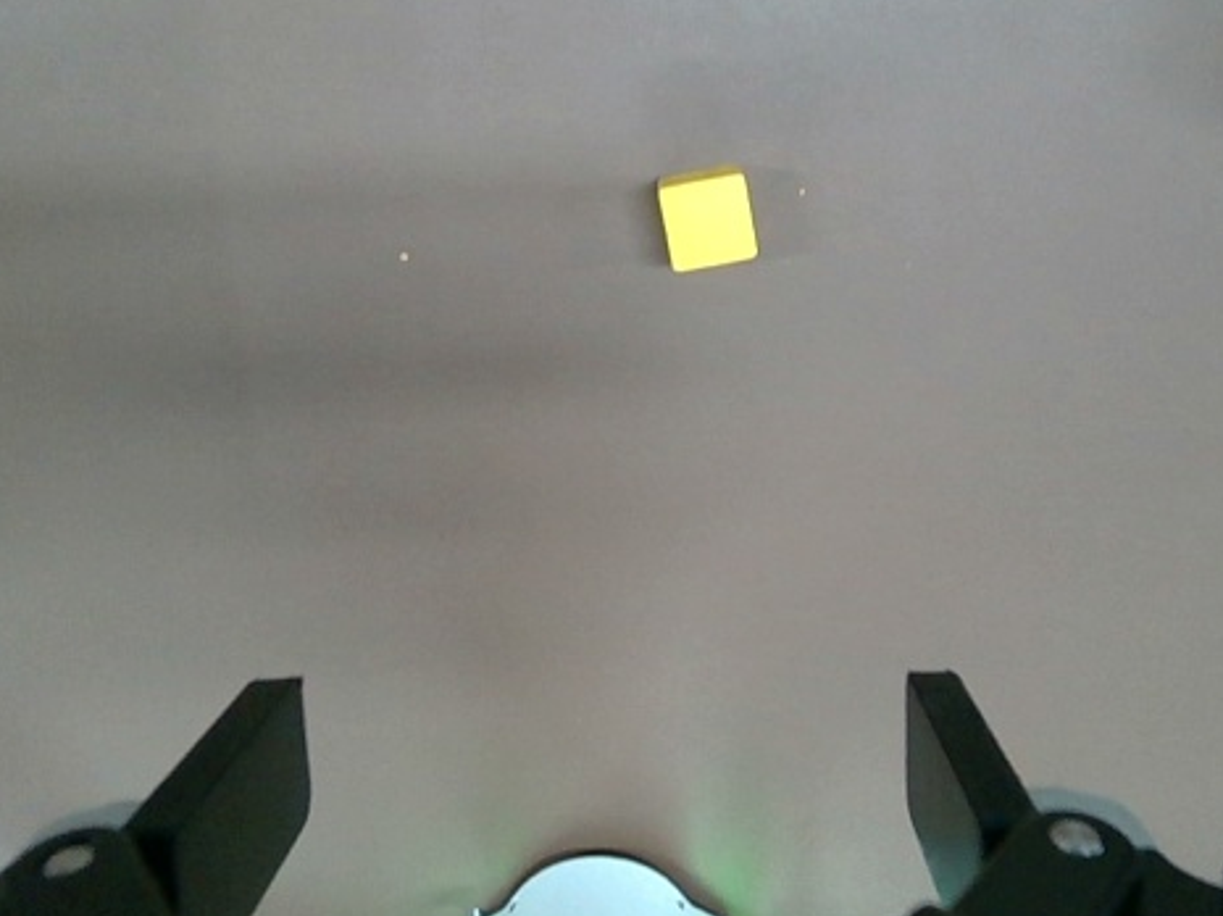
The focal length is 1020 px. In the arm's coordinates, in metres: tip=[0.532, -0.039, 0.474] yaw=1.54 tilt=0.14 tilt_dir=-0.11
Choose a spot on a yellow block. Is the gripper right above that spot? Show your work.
Yellow block: at (706, 206)
Where the gripper would land: (657, 224)
Error right in the picture ≈ 0.028 m
Error up in the picture ≈ 0.017 m
Picture right, in the arm's axes = (cos(yaw), sin(yaw)) = (cos(1.54), sin(1.54)) = (0.031, 1.000)
Picture up, in the arm's axes = (-sin(yaw), cos(yaw)) = (-1.000, 0.031)
Move = error right * picture right + error up * picture up = 0.028 * (0.031, 1.000) + 0.017 * (-1.000, 0.031) = (-0.016, 0.029) m
New position = tip + move = (0.532, -0.039) + (-0.016, 0.029) = (0.516, -0.010) m
Length of the move = sqrt((-0.016)^2 + 0.029^2) = 0.033 m
Lined up (within 0.02 m)? 0.033 >= 0.02, so no
